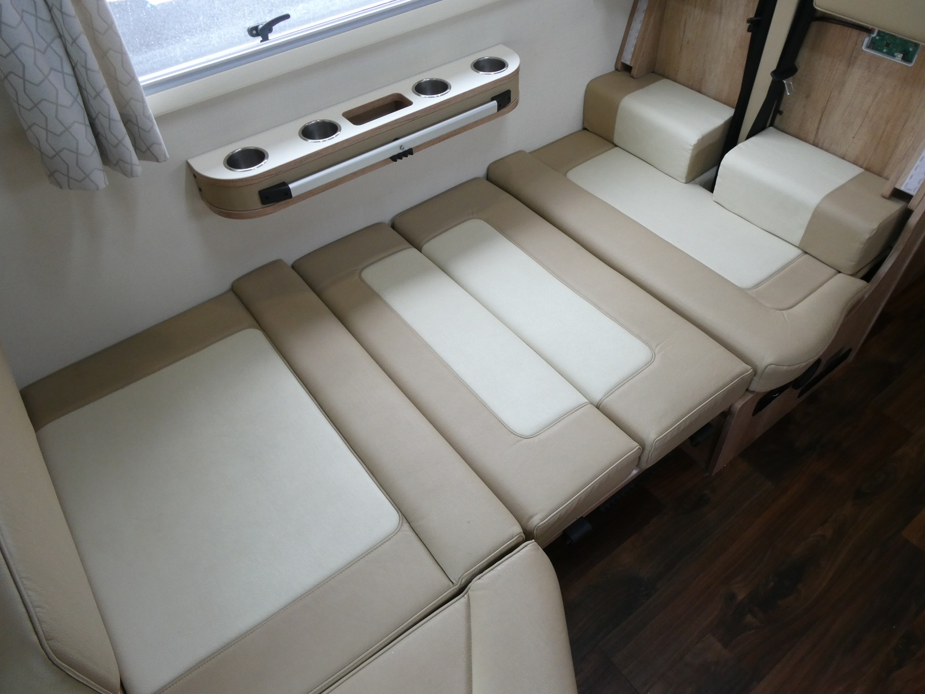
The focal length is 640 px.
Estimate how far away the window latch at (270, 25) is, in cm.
134.7
